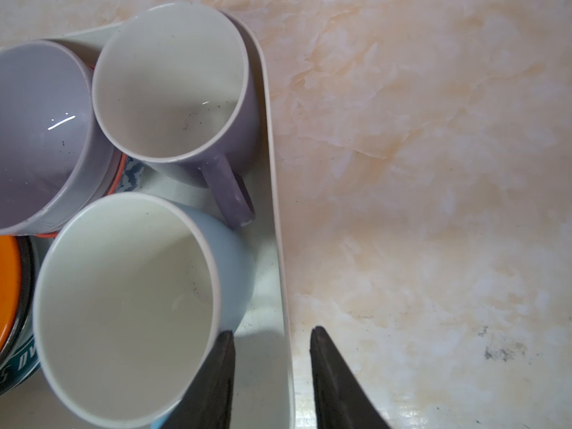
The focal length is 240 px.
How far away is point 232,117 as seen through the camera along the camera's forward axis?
11.7 cm

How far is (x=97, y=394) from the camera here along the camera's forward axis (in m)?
0.093

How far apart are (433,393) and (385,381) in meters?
0.032

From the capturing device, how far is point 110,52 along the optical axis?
4.95 inches

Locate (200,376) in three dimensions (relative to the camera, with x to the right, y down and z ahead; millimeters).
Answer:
(-25, 44, 70)

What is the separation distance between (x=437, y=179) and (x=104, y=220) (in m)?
0.219

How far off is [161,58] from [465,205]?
0.236 metres

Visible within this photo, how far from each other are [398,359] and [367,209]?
104 mm

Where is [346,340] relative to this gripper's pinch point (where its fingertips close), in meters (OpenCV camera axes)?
(0.052, 0.042, 0.091)

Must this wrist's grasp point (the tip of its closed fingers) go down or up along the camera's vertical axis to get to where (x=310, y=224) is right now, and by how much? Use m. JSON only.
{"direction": "up", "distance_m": 0.040}

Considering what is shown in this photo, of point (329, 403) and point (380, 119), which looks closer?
point (329, 403)

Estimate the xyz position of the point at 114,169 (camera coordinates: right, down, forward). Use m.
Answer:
(-0.113, -0.028, 0.151)

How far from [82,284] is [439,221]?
0.226 meters

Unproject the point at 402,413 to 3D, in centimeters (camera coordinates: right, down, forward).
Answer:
(8.1, 13.0, 18.0)

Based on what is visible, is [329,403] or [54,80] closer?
[329,403]

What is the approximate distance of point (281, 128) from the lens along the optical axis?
208mm

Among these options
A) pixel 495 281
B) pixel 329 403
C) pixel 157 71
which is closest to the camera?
pixel 329 403

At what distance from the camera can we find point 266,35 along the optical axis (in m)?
0.218

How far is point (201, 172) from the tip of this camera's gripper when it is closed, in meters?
0.089

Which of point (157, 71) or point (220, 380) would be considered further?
point (157, 71)

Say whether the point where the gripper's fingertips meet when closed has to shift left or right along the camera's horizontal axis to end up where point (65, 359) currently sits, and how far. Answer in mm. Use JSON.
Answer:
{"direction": "left", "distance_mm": 82}

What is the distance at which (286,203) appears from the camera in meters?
0.201

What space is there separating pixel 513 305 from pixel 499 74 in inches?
6.45

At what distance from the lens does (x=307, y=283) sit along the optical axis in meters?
0.193

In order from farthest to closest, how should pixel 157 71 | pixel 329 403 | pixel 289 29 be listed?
pixel 289 29, pixel 157 71, pixel 329 403

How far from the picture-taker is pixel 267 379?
0.187 meters

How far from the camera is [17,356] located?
0.593ft
